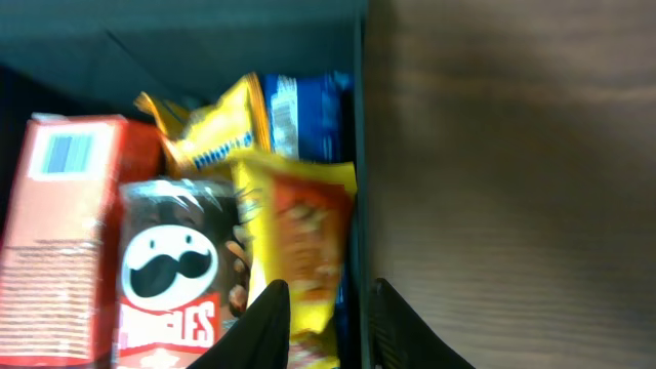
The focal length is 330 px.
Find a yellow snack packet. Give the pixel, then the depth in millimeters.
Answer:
[297, 226], 135 millimeters

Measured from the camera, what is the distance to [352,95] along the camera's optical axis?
182mm

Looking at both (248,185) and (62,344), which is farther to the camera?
(62,344)

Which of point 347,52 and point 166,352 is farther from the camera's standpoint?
point 347,52

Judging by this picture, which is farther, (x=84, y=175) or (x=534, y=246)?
(x=534, y=246)

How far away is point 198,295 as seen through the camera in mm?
139

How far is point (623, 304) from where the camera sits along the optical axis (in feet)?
0.613

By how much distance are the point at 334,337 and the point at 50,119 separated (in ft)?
0.613

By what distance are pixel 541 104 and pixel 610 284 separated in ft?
0.372

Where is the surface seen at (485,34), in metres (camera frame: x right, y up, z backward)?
(0.107, 0.099, -0.220)

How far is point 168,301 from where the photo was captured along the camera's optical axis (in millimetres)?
137

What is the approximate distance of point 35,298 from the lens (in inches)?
6.20

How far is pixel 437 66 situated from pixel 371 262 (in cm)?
13.5

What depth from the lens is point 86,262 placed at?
15.7cm

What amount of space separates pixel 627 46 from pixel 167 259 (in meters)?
0.295

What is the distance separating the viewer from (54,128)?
0.176 meters

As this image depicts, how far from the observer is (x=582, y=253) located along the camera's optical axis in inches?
7.60

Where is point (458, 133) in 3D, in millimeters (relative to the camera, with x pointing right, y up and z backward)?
(85, 31, -210)
